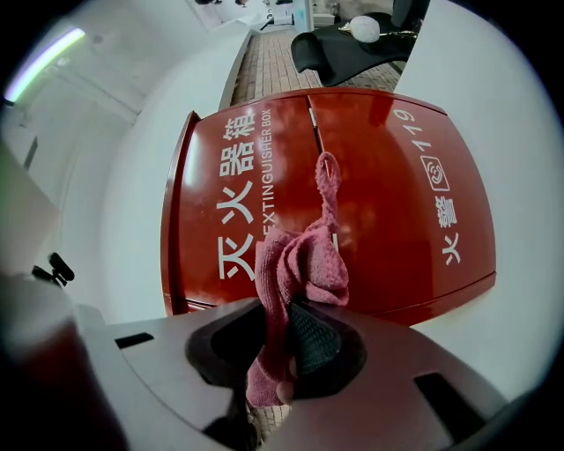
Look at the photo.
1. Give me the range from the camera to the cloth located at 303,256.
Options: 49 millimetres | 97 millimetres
97 millimetres
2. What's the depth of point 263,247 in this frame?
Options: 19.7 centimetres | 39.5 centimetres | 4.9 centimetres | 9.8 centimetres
9.8 centimetres
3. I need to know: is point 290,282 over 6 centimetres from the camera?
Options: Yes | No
Yes
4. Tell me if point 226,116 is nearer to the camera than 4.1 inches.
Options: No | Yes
No
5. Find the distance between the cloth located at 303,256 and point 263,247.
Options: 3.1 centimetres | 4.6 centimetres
3.1 centimetres
